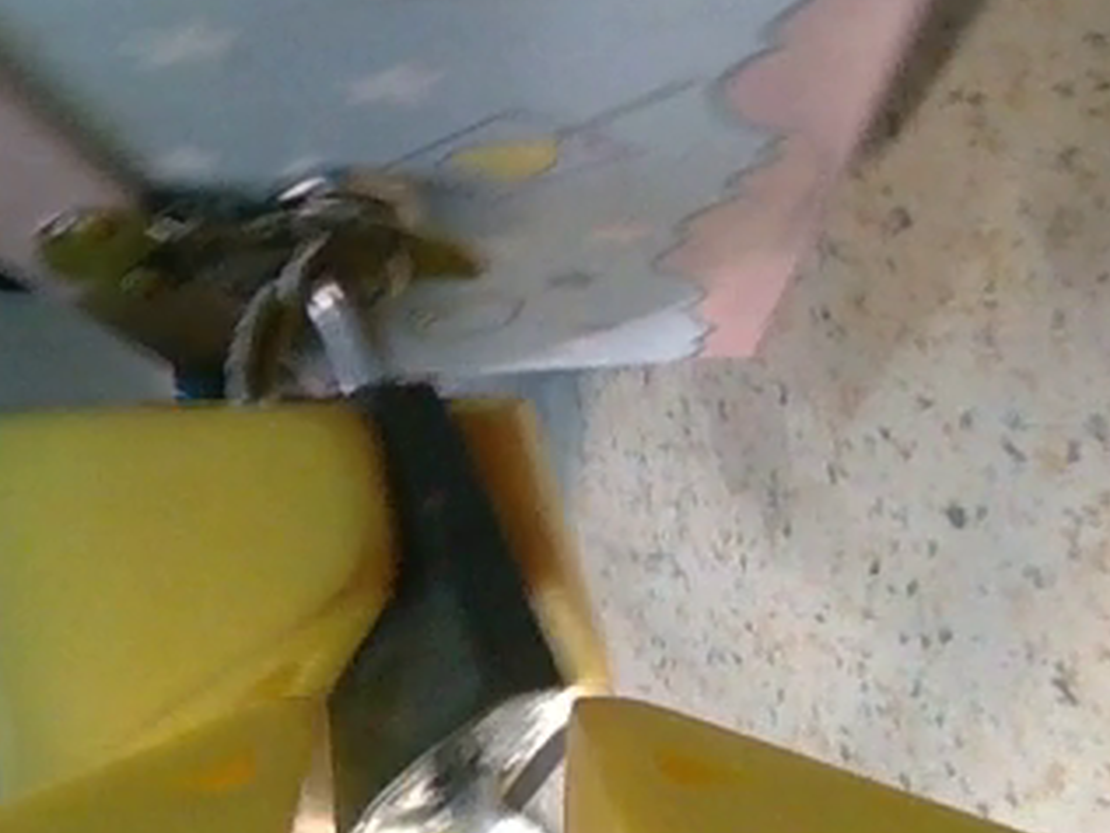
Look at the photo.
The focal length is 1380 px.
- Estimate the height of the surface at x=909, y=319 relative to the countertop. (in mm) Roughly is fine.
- 0 mm.
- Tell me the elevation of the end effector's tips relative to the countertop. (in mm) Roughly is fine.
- 75 mm.
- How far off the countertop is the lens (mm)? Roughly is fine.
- 92 mm.
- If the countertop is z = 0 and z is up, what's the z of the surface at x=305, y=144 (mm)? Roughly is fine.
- 79 mm.
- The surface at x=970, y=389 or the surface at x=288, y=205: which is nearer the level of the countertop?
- The surface at x=970, y=389.
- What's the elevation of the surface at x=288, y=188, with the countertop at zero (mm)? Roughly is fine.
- 80 mm.
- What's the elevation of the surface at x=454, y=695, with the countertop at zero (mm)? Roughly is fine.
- 73 mm.
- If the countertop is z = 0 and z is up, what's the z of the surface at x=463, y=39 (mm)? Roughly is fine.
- 68 mm.
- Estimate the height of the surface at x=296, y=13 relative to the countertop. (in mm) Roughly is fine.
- 81 mm.
